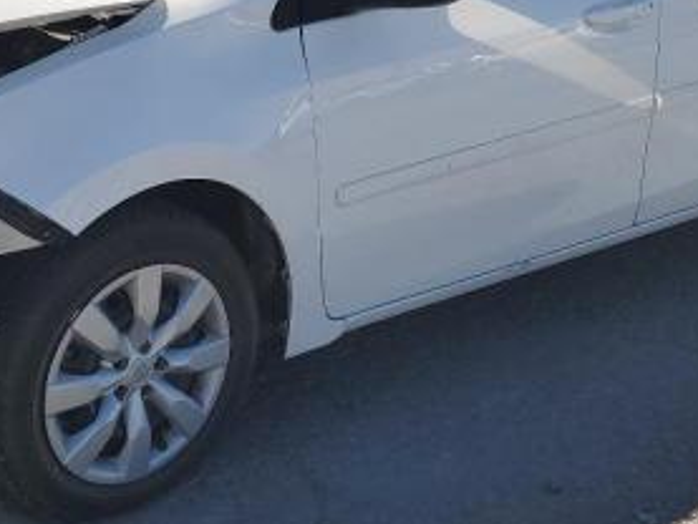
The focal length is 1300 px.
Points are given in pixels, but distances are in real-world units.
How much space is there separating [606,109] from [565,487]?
1.10 meters

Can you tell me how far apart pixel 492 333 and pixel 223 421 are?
1.21 meters

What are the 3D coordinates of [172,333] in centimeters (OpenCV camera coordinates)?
(-42, 17, 307)

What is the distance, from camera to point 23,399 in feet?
9.30

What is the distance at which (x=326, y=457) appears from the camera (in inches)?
136

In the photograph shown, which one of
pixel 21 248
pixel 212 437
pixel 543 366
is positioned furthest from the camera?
pixel 543 366

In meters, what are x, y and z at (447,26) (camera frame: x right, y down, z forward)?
(0.26, -0.61, 3.37)

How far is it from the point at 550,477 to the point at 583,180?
90cm

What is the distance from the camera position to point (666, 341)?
4.22m

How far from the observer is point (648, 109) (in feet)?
12.9

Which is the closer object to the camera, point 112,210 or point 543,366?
point 112,210

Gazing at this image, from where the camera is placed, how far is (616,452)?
3.57 meters

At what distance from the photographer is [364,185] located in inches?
129

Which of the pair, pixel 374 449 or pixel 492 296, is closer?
pixel 374 449

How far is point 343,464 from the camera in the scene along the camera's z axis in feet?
11.3

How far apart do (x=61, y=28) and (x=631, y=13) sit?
1.70m

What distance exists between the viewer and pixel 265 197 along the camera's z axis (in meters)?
3.08

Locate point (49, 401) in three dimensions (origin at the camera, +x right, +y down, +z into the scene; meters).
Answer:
(-0.66, 0.31, 2.89)

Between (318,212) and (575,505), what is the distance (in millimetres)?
960

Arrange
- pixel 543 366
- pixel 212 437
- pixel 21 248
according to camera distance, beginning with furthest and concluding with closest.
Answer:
pixel 543 366, pixel 212 437, pixel 21 248

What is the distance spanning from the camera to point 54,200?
8.83 ft

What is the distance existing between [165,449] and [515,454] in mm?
946

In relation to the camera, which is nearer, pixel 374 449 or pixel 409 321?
pixel 374 449
